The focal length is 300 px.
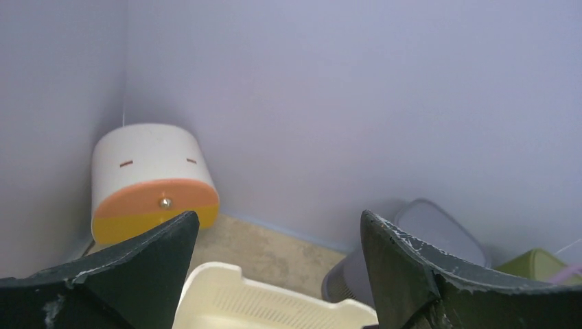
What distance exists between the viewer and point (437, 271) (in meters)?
0.073

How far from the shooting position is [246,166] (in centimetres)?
73.2

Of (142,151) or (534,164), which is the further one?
(534,164)

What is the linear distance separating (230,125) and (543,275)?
2.585 ft

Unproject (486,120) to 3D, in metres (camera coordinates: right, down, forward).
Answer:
(0.389, -0.096, 0.595)

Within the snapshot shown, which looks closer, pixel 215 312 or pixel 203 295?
pixel 203 295

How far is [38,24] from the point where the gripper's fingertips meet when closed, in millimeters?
432

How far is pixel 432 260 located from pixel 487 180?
727 mm

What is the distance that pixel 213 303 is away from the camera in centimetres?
59.3

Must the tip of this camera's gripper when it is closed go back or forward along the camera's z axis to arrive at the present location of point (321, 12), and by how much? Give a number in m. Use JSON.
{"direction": "forward", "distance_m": 0.360}

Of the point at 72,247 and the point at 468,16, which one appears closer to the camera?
the point at 468,16

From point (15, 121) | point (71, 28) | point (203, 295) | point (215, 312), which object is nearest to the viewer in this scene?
point (15, 121)

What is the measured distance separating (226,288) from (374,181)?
1.349 feet

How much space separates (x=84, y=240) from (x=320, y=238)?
0.586 meters

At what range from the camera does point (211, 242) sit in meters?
0.746

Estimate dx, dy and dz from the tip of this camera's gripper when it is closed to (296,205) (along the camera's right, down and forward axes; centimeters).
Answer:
(1.0, 7.9, 64.5)

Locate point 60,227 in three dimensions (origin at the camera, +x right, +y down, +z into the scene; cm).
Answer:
(-45.4, 11.7, 56.4)

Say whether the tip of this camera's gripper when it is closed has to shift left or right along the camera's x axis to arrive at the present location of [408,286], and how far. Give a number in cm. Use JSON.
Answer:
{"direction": "right", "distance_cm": 4.1}

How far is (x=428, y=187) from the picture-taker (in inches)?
28.11

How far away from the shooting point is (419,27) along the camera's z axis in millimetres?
507

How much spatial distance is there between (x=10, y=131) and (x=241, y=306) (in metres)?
0.467

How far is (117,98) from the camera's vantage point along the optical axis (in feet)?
2.020

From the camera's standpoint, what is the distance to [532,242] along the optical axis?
78.9 centimetres

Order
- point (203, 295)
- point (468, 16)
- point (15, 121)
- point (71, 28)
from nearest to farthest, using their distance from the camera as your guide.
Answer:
point (15, 121) → point (71, 28) → point (468, 16) → point (203, 295)

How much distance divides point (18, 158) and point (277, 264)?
56.3cm

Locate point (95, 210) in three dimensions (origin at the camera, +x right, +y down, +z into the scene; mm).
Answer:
(-341, 74, 499)

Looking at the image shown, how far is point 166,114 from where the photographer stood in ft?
2.171
